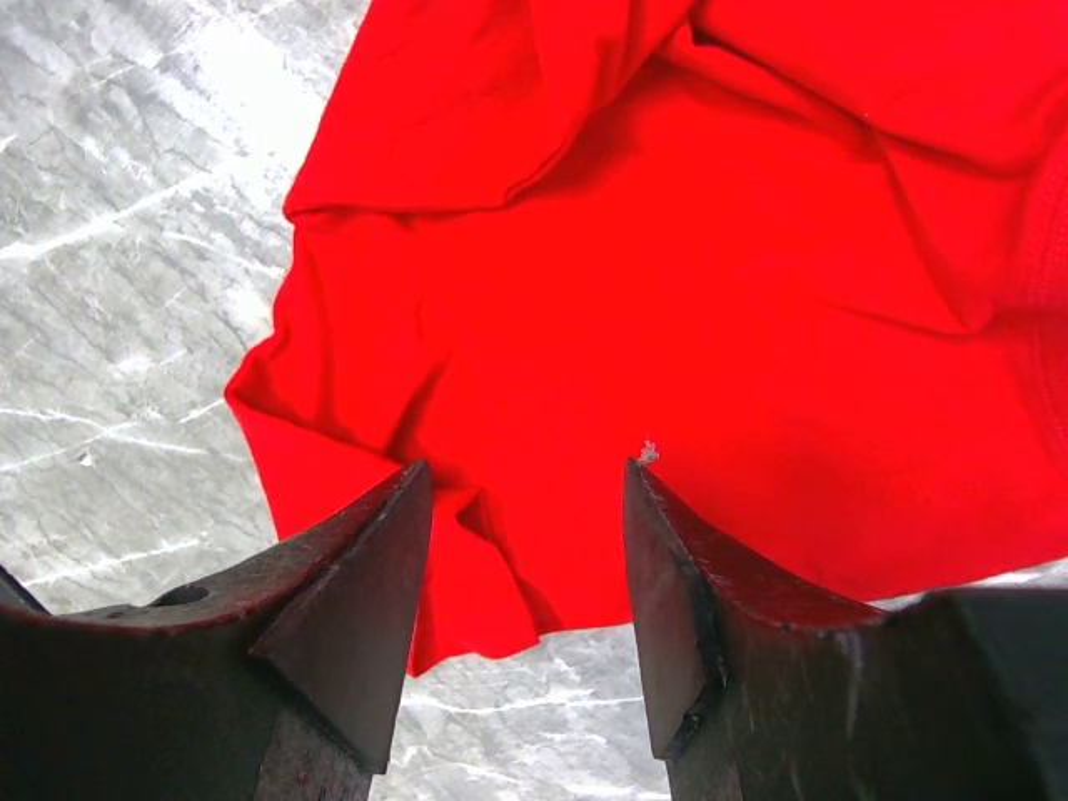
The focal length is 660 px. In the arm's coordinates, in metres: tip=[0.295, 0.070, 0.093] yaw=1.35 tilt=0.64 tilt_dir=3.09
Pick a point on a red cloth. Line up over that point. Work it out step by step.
Red cloth: at (765, 249)
Going straight down, the gripper lands at: (564, 394)
Offset right in the picture ≈ 0.064 m
Offset up in the picture ≈ 0.049 m
Picture right, in the arm's axes = (cos(yaw), sin(yaw)) = (cos(1.35), sin(1.35)) = (0.219, 0.976)
Picture up, in the arm's axes = (-sin(yaw), cos(yaw)) = (-0.976, 0.219)
Move = offset right × picture right + offset up × picture up = 0.064 × (0.219, 0.976) + 0.049 × (-0.976, 0.219) = (-0.034, 0.073) m
New position = tip + move = (0.295, 0.070) + (-0.034, 0.073) = (0.261, 0.143) m
Length of the move = √((-0.034)² + 0.073²) = 0.081 m
Lined up already (within 0.02 m)? 0.081 ≥ 0.02, so no
